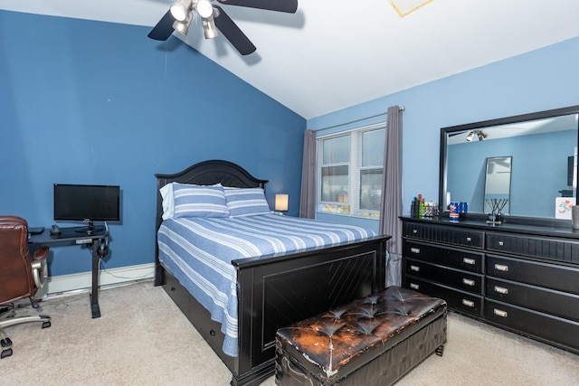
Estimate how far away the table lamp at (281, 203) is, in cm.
441.0
